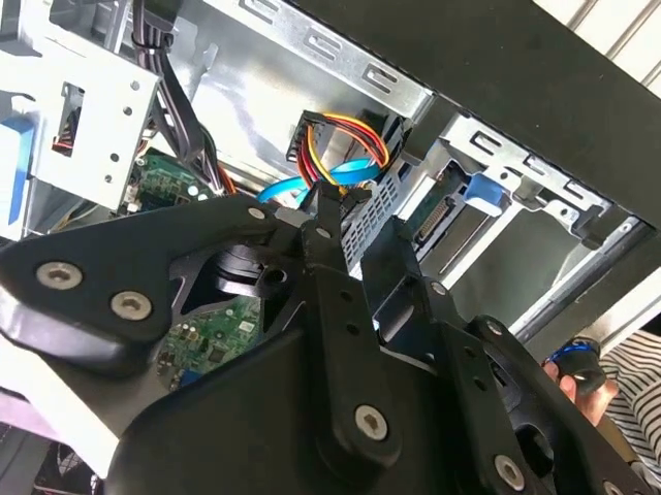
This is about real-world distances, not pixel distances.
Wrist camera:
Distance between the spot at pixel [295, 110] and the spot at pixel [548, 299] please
Around 21.5 cm.
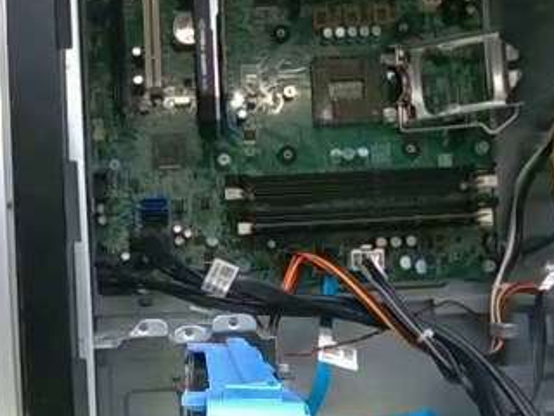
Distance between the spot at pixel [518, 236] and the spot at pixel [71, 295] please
Around 28.5 cm.
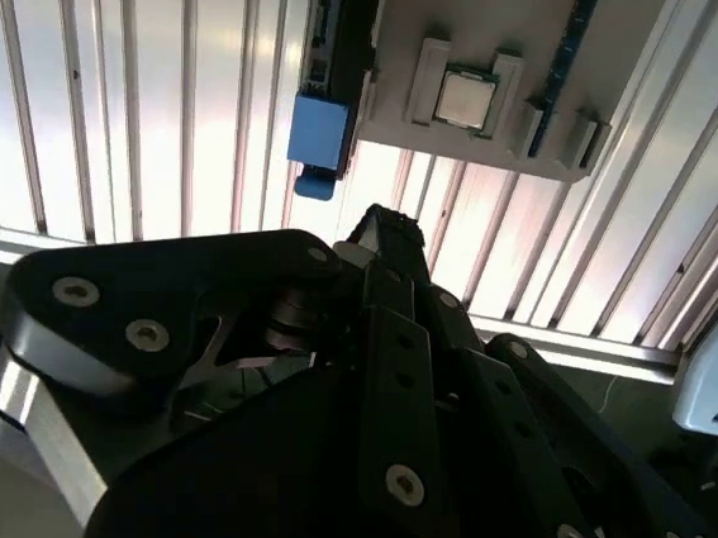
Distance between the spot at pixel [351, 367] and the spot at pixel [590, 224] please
Around 35.1 cm.
